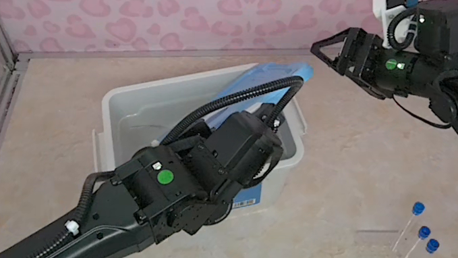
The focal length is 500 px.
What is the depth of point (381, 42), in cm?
69.5
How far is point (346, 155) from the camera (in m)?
1.048
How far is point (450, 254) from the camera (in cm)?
91.4
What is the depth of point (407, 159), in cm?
104.5
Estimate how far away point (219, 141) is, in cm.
52.3
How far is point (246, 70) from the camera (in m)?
0.959
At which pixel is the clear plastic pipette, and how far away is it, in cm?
(202, 246), 92.3 cm
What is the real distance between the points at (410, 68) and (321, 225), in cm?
41.0
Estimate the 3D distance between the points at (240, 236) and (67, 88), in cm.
54.8
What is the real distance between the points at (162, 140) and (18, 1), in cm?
76.1
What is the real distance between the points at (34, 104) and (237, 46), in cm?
50.2
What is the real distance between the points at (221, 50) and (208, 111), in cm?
75.9
